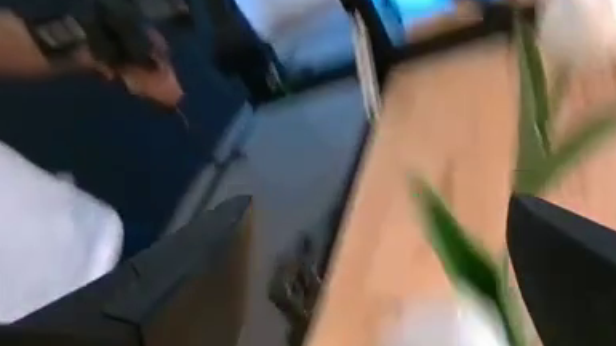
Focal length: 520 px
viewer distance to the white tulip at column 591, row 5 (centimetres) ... 17.1
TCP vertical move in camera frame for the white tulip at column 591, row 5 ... up
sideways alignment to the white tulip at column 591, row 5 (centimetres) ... 7.3 right
